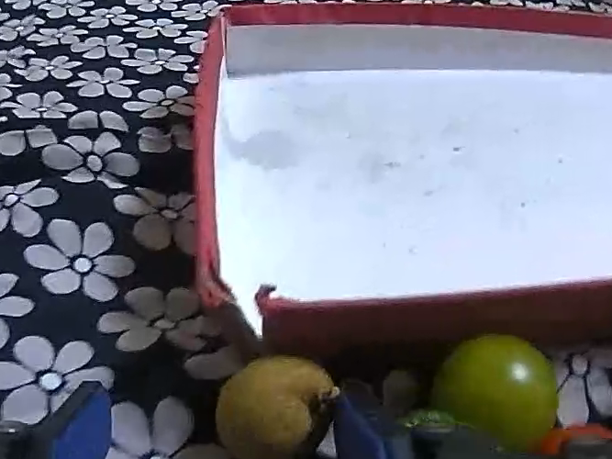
How much jaw opening does the brownish-yellow fruit at pixel x=271, y=405 require?
=> 0.9 inches.
